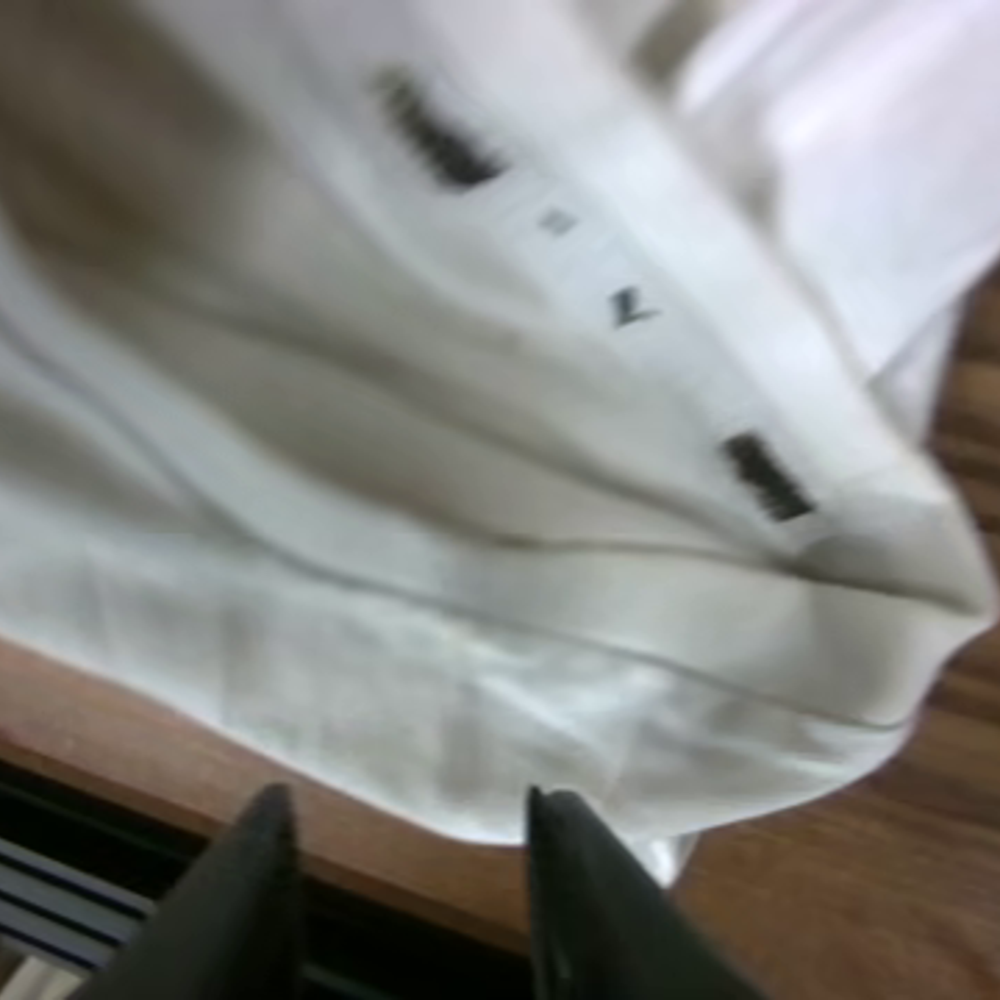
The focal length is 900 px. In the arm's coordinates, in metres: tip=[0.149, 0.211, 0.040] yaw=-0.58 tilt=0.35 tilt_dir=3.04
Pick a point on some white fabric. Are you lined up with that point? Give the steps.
White fabric: at (81, 331)
Spot straight below the gripper: (534, 562)
Error right in the picture ≈ -0.072 m
Error up in the picture ≈ 0.026 m
Picture right, in the arm's axes = (cos(yaw), sin(yaw)) = (cos(-0.58), sin(-0.58)) = (0.836, -0.548)
Picture up, in the arm's axes = (-sin(yaw), cos(yaw)) = (0.548, 0.836)
Move = error right * picture right + error up * picture up = -0.072 * (0.836, -0.548) + 0.026 * (0.548, 0.836) = (-0.046, 0.061) m
New position = tip + move = (0.149, 0.211) + (-0.046, 0.061) = (0.103, 0.272) m
Distance to move = sqrt((-0.046)^2 + 0.061^2) = 0.076 m
Lined up (within 0.02 m)? 0.076 >= 0.02, so no
